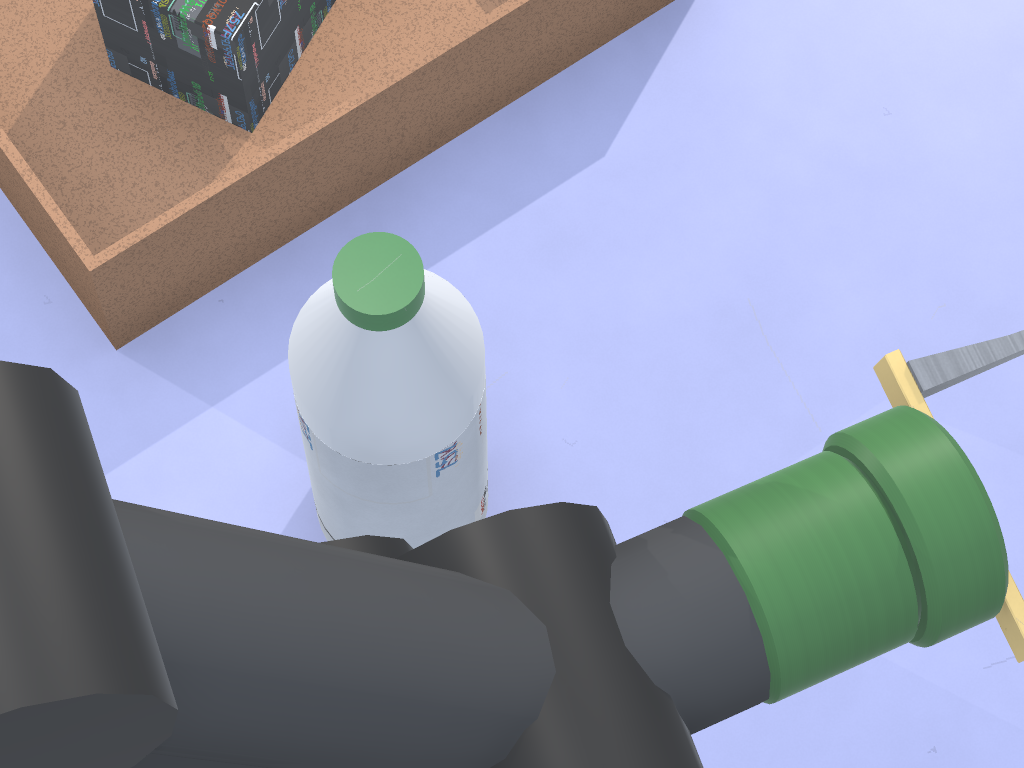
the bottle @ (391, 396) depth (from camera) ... 0.914 m
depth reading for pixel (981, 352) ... 0.925 m
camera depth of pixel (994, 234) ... 1.121 m
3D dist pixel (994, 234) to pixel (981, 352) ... 0.207 m
